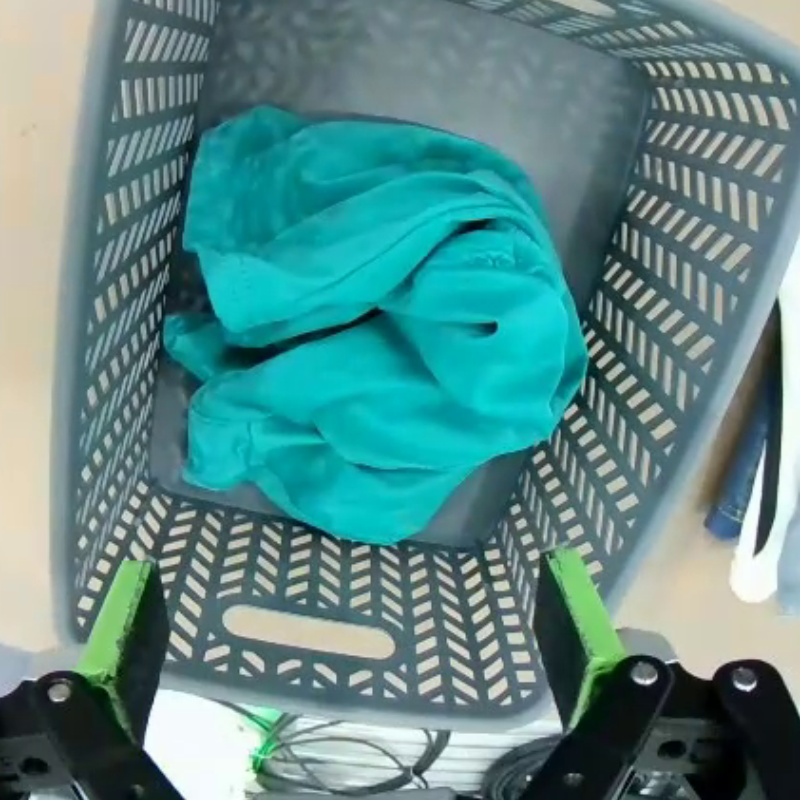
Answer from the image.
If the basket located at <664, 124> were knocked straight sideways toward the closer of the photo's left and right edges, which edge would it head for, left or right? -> right
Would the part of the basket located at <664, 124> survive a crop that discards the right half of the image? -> no
